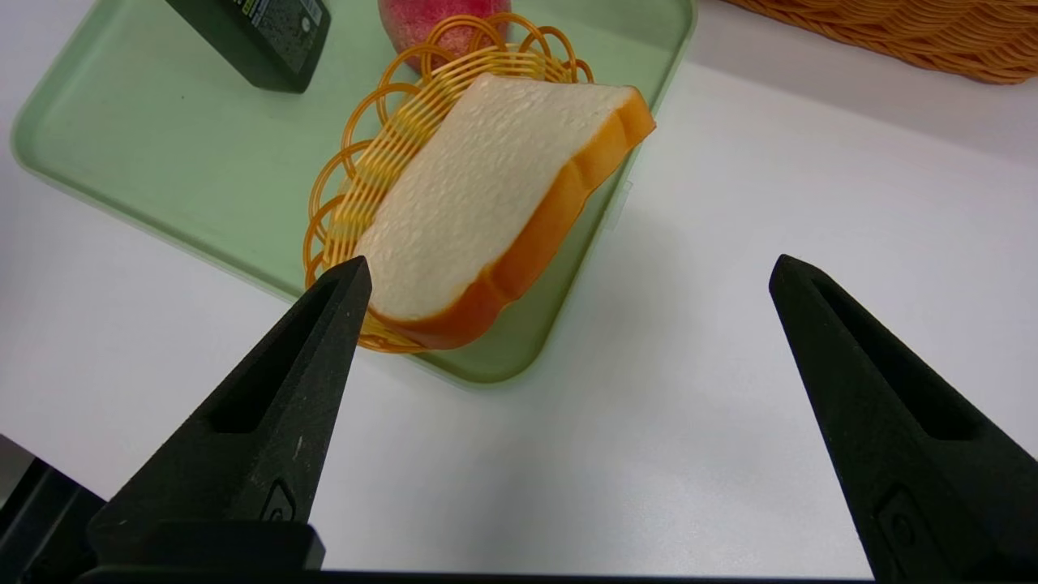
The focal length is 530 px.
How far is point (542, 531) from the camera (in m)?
0.26
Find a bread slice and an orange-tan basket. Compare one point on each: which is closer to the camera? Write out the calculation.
Bread slice: pixel (535, 139), depth ≈ 22.1 cm
Orange-tan basket: pixel (967, 37), depth ≈ 25.5 cm
Compare the depths: 22.1 < 25.5
Closer: bread slice
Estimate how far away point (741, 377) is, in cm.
26.4
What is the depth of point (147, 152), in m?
0.34
